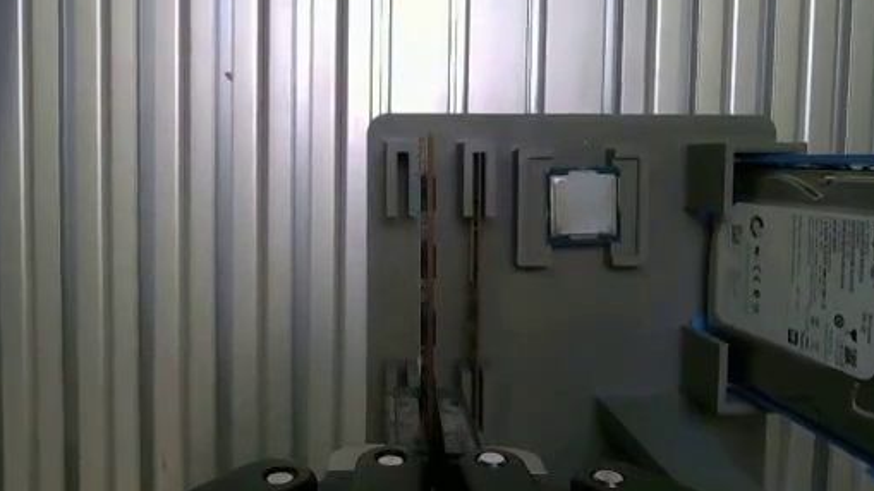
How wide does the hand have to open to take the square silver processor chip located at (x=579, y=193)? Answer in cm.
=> 3.3 cm.
